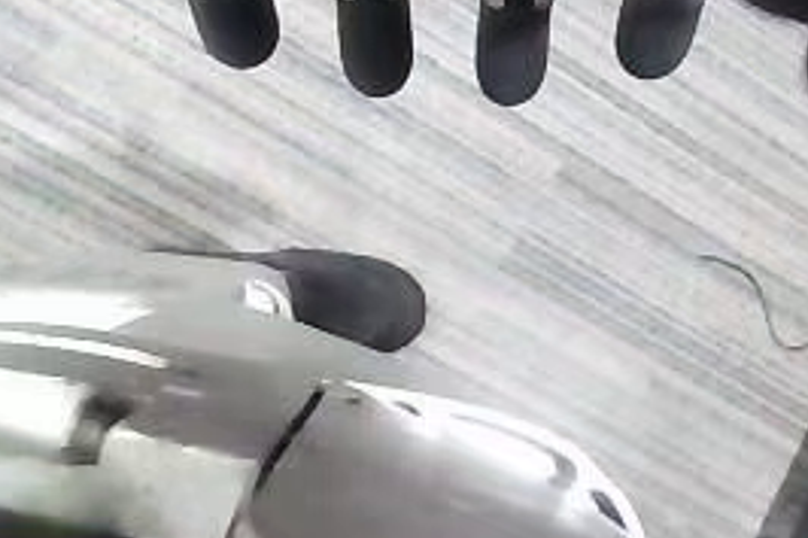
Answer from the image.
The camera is fifty-eight centimetres above the floor.
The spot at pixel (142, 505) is forty-seven centimetres above the floor.
